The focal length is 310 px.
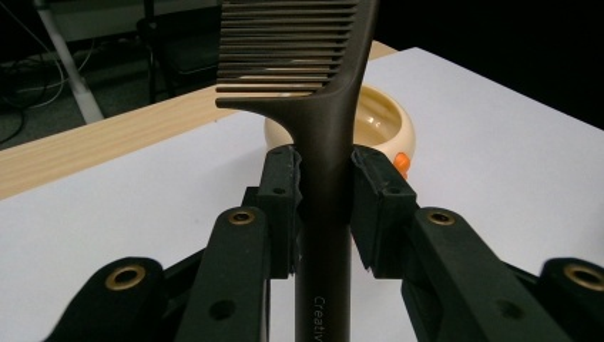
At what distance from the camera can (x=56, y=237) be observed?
9.01 inches

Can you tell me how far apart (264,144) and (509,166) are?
0.268 metres

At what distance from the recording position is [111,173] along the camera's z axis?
279mm

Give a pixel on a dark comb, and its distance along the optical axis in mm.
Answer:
(324,143), 96 mm

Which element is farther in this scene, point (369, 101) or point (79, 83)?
point (79, 83)

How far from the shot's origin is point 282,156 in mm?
97

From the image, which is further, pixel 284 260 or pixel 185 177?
pixel 185 177

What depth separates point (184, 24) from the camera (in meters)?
1.018

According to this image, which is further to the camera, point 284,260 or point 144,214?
point 144,214

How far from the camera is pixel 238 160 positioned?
0.999 ft

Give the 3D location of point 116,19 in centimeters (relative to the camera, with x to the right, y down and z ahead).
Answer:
(-80.0, -65.3, 131.8)

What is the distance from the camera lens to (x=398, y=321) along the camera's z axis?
0.688 ft

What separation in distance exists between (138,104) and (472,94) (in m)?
1.405

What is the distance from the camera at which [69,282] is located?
0.677 feet

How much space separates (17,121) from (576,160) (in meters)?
1.766

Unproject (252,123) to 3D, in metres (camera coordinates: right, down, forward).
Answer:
(-0.055, -0.054, 0.348)

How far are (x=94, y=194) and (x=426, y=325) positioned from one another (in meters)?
0.281

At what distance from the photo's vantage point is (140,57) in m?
1.717
